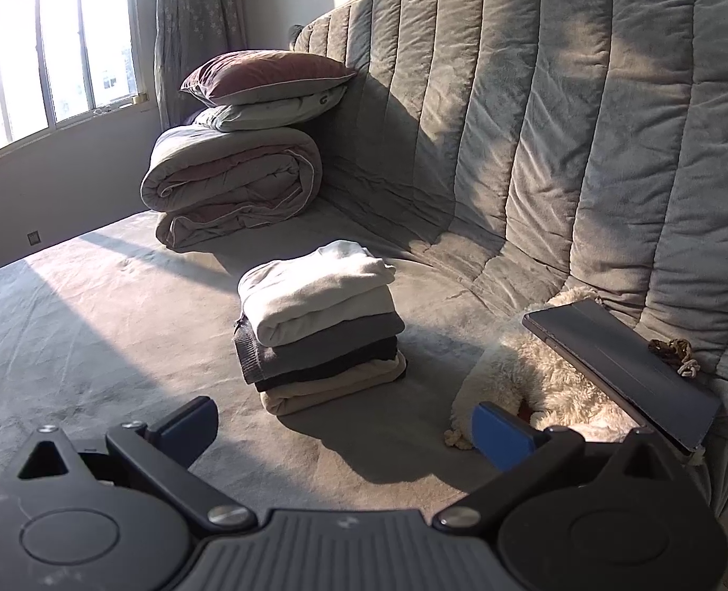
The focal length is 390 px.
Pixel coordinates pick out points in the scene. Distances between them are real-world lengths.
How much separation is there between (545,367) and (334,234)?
643 millimetres

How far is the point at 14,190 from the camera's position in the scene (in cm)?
171.5

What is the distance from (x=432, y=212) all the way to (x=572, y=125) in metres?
0.372

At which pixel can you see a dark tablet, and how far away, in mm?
(623, 364), 367 mm

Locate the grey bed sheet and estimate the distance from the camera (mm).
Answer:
(50, 336), 673 mm

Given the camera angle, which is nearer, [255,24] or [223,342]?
[223,342]

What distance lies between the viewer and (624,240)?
0.441m

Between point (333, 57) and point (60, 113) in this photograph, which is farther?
point (60, 113)

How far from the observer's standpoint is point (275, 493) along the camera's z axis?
385mm

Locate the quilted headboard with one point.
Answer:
[555,141]

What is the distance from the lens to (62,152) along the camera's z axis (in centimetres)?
182.7

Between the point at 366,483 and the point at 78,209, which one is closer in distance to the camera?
the point at 366,483

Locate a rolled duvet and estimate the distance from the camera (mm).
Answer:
(230,194), 1030 mm

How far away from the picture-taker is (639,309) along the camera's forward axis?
44.9 cm

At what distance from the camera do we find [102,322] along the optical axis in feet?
2.320

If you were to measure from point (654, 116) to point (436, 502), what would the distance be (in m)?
0.544

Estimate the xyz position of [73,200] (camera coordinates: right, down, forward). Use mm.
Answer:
(-1860, -634, 1980)

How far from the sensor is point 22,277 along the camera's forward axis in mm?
994

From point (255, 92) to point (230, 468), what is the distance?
2.988 feet

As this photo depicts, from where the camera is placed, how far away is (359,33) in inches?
37.73

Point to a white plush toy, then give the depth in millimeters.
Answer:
(529, 378), 420 millimeters

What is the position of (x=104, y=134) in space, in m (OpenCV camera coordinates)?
(-1.618, -1.039, 1.940)

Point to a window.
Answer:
(46,46)
